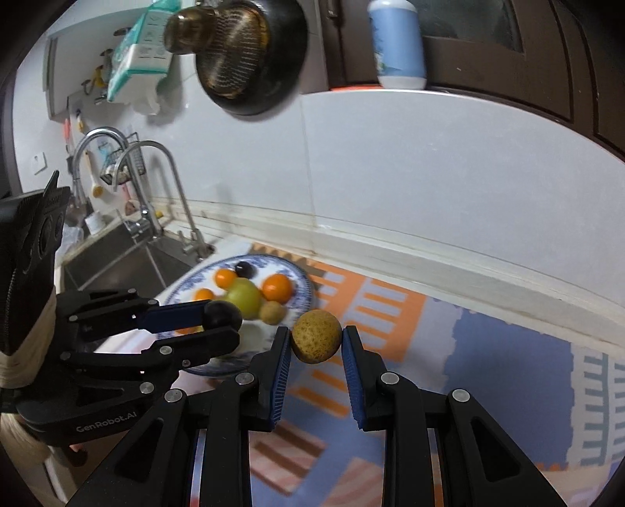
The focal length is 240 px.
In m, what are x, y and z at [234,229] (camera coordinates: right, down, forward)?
(-0.172, -0.082, 0.482)

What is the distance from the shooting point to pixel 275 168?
35.7cm

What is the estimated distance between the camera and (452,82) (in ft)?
0.661

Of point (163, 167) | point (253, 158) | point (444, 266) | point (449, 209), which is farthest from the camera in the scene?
point (163, 167)

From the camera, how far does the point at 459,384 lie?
0.618ft

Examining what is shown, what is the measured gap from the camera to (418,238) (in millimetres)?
298

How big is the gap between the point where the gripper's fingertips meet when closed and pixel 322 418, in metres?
0.113

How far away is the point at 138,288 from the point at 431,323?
1.695 ft

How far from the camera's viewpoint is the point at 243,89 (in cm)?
25.1

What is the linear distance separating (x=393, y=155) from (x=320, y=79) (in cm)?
16.8

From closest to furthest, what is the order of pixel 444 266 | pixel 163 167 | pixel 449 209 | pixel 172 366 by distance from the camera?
pixel 172 366 → pixel 449 209 → pixel 444 266 → pixel 163 167

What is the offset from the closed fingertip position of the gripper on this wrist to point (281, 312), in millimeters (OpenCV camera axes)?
(-41, 15, 144)

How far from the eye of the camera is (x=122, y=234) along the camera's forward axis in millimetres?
671

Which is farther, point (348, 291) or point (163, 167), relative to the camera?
point (163, 167)

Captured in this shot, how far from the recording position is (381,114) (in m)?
0.229

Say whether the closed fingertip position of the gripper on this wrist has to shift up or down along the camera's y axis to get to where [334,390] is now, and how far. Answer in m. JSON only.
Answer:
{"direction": "down", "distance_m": 0.079}

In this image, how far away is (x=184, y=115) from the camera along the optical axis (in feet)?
1.266

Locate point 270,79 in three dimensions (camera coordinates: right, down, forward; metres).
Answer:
(-0.058, -0.241, 0.234)

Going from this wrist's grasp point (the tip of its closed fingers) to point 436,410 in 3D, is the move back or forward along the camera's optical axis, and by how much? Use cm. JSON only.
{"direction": "back", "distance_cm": 6.7}

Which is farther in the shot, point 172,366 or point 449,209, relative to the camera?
point 449,209

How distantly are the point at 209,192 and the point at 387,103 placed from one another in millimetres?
424

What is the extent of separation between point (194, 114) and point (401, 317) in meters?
0.520

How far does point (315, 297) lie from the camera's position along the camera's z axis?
1.028 feet

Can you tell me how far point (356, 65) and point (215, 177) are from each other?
13.74 inches

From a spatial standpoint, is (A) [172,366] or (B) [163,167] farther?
(B) [163,167]

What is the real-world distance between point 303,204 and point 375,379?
1.070 feet

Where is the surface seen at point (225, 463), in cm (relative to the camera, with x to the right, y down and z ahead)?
(-2.2, 4.7, 4.1)
